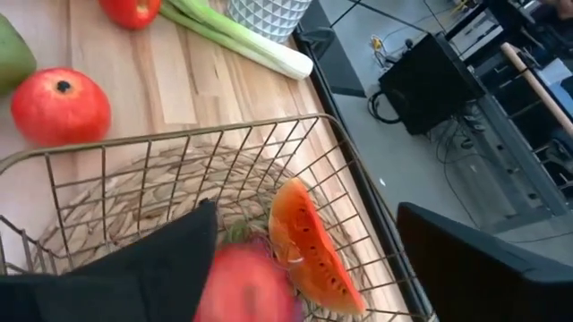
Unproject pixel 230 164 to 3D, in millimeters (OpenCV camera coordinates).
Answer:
(-70, 2, 379)

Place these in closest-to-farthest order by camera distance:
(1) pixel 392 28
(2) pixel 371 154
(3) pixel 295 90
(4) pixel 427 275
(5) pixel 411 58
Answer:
(4) pixel 427 275 → (3) pixel 295 90 → (2) pixel 371 154 → (5) pixel 411 58 → (1) pixel 392 28

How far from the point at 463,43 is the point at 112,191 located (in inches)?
134.86

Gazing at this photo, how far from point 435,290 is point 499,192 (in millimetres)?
2931

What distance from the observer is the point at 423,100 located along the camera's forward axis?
227.1 cm

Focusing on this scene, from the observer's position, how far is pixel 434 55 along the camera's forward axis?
7.045ft

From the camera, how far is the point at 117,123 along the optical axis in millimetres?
332

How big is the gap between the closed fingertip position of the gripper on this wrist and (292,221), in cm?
20.8

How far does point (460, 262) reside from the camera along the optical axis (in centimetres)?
7.5

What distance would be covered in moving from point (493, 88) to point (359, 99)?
3.471ft

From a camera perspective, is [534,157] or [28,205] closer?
[28,205]

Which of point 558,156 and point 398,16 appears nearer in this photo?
point 558,156

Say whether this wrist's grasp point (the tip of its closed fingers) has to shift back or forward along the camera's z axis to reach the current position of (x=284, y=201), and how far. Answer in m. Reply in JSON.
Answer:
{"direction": "forward", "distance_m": 0.205}

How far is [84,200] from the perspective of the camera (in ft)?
0.894

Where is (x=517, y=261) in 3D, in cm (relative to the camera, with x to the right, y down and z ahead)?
(5.1, 2.2, 6.2)

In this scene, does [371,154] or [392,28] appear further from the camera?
[392,28]

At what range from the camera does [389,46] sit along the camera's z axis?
3.131 metres

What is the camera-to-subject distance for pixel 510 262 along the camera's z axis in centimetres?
6.2

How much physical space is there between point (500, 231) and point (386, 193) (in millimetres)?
1184

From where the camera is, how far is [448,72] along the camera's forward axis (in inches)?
82.65

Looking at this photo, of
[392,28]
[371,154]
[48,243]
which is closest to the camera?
[48,243]

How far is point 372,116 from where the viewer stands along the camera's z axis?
7.392 feet

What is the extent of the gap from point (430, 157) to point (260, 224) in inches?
95.09

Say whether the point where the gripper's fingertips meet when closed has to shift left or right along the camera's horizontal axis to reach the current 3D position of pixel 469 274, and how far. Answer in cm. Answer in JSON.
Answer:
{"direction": "right", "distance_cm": 3.6}

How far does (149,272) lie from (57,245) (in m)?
0.252

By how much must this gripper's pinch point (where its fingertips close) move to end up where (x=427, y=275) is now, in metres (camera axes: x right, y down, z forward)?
(0.034, 0.017, -0.020)

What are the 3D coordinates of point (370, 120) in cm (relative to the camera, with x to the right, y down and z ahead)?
(65.7, -32.5, 221.6)
